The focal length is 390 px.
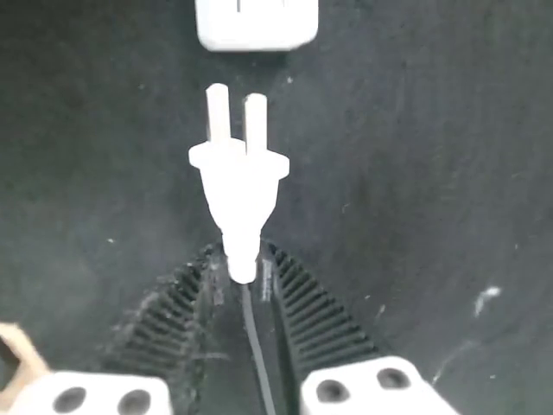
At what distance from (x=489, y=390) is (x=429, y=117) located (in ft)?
0.46

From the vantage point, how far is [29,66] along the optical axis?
0.348 ft

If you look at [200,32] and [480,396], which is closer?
[200,32]

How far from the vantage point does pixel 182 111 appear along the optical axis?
0.12 metres

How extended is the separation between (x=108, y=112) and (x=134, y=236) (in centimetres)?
3.9

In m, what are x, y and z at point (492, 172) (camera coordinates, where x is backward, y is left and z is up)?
(-0.154, -0.086, 0.012)

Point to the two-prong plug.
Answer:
(239, 186)

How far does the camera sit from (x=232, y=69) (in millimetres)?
119

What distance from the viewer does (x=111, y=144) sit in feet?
0.38

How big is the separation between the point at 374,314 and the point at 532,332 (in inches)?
3.48

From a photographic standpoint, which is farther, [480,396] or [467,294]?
[480,396]

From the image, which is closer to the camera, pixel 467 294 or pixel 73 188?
pixel 73 188

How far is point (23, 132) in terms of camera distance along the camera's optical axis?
11.0 centimetres

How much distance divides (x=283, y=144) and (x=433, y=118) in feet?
0.18

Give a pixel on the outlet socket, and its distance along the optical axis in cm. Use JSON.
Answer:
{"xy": [257, 25], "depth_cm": 10.0}

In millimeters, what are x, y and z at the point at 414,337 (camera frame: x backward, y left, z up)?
(-168, -61, -58)

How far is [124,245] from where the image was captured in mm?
126

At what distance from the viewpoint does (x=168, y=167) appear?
0.402 feet

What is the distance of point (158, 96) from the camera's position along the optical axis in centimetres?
11.6
